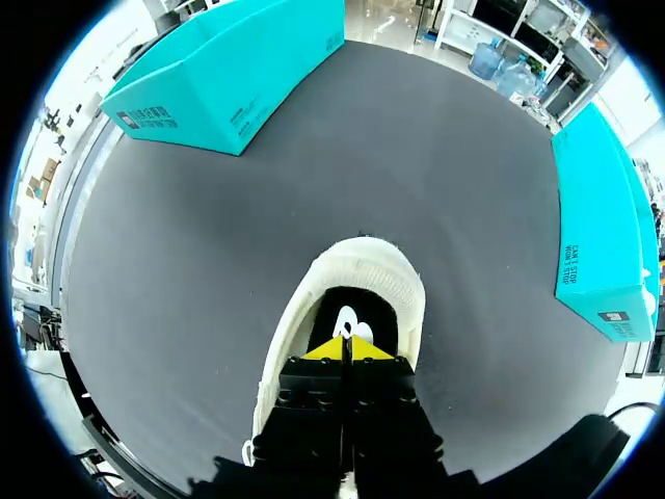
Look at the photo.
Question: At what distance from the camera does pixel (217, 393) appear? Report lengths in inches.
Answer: 6.4

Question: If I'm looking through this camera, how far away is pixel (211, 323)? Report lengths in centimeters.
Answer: 17.7

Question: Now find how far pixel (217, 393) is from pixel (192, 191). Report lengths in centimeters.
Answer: 22.7

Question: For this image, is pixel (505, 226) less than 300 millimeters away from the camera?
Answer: yes

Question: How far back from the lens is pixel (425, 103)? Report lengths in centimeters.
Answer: 22.5

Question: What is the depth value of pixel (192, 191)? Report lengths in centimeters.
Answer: 20.1

